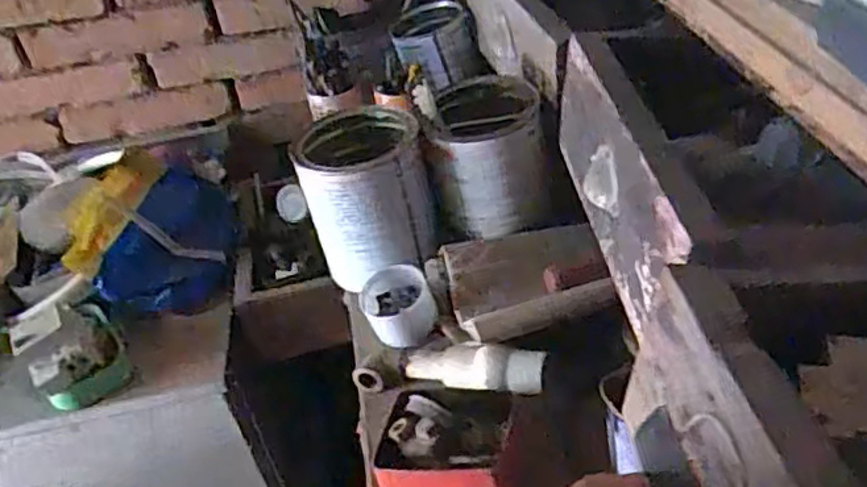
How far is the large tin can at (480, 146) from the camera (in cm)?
81.8
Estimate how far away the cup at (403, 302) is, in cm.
74.8
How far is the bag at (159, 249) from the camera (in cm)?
99.6
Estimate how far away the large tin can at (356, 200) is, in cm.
80.2
